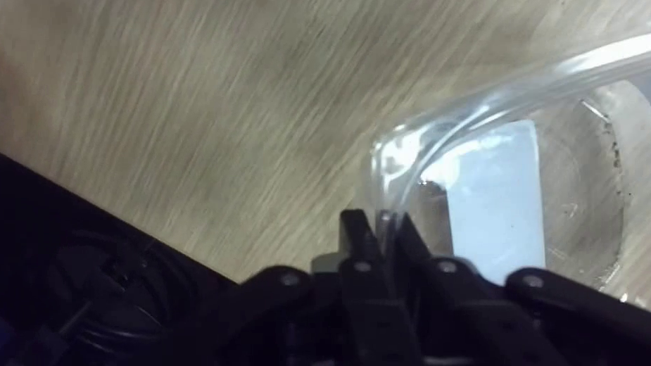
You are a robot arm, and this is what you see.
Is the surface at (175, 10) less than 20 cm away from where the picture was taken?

No.

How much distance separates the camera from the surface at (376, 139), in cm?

Roughly 26.9 cm.

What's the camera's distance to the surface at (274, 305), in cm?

Roughly 10.9 cm.

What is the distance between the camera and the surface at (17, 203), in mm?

I'd say 280 mm.

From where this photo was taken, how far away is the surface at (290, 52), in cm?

That's 25.7 cm.

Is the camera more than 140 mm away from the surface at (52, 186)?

Yes.

